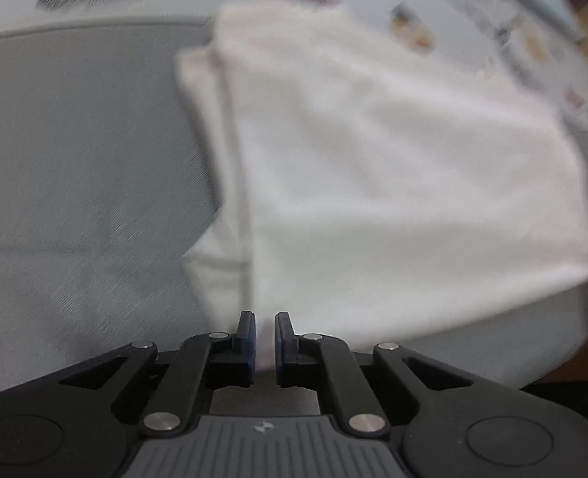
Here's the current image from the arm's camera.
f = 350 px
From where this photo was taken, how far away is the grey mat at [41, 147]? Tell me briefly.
The grey mat at [41, 147] lies at roughly 19.3 centimetres from the camera.

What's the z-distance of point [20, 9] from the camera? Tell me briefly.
The depth of point [20, 9] is 20.1 centimetres.

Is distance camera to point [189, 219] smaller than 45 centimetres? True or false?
True

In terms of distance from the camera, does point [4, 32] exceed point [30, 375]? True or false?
True

